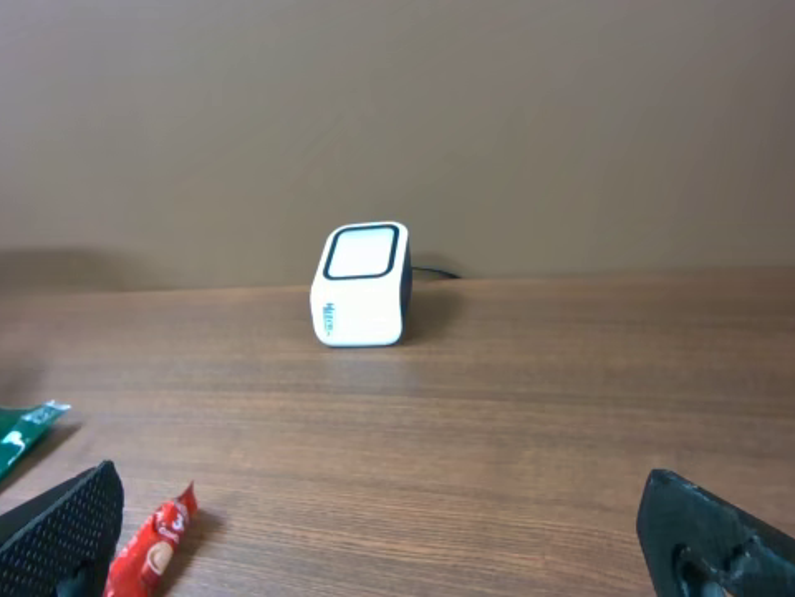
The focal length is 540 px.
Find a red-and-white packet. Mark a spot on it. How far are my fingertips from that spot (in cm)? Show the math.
Where the fingertips would meet: pixel (379, 494), depth ≈ 9.5 cm
Red-and-white packet: pixel (138, 569), depth ≈ 29.8 cm
Ahead = object depth - fingertip depth = 29.8 - 9.5 = 20.3 cm
Right of the fingertips ≈ -13.6 cm
Down from the fingertips ≈ 11.8 cm
Total distance = √(ahead² + right² + down²) = √(20.3² + (-13.6)² + 11.8²) = 27.1 cm
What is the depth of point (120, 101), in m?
0.655
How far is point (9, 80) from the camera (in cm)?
67.9
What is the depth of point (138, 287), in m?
0.778
